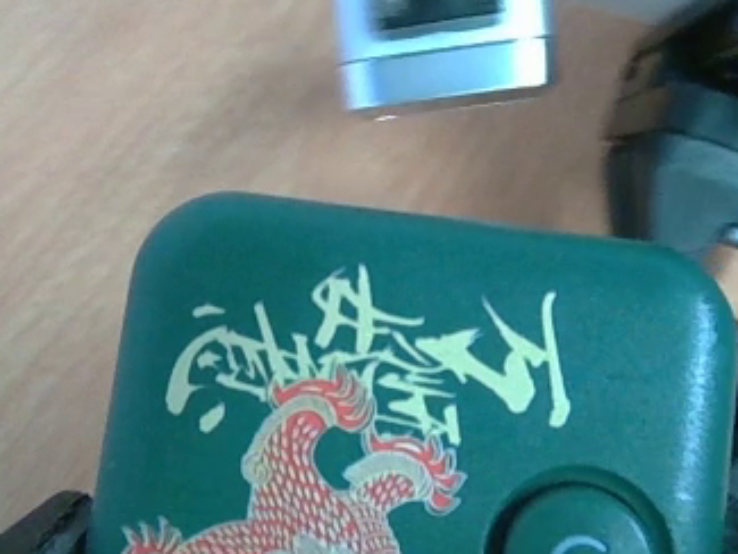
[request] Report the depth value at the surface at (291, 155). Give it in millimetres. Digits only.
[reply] 254
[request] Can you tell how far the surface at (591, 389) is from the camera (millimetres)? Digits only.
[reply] 79
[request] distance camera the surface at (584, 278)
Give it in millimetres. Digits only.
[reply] 81
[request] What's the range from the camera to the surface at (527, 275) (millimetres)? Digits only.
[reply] 82
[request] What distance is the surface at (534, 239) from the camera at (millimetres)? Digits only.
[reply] 84
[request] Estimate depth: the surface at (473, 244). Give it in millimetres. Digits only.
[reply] 83
